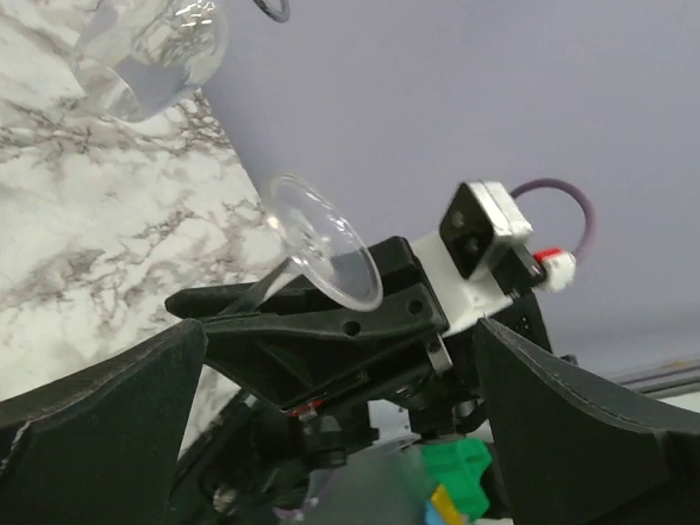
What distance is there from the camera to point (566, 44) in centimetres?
55.2

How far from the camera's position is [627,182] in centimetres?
59.0

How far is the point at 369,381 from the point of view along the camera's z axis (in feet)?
0.806

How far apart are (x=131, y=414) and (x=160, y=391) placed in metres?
0.014

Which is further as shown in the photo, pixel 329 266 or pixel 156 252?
pixel 156 252

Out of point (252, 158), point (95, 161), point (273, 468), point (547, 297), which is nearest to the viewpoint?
point (95, 161)

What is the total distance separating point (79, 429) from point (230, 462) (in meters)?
0.450

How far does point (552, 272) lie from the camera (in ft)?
0.748

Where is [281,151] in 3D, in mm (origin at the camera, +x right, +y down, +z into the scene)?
(-105, -170, 724)

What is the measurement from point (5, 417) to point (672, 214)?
0.702m

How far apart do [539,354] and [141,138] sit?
1.824 feet

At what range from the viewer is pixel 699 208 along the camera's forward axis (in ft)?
1.888

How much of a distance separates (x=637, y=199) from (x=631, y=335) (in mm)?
206

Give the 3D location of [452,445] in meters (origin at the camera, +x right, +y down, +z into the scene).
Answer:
(0.192, 0.342, 0.859)

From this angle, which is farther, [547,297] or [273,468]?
[547,297]

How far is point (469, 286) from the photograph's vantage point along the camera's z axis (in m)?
0.244

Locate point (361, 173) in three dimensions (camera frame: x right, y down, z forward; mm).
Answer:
(17, -133, 700)

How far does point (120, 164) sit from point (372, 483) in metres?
0.560

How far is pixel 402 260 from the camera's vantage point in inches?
9.44

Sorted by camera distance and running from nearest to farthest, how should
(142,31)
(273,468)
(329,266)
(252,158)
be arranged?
1. (329,266)
2. (142,31)
3. (273,468)
4. (252,158)

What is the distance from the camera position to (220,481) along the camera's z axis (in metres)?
0.469

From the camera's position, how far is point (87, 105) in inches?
19.75
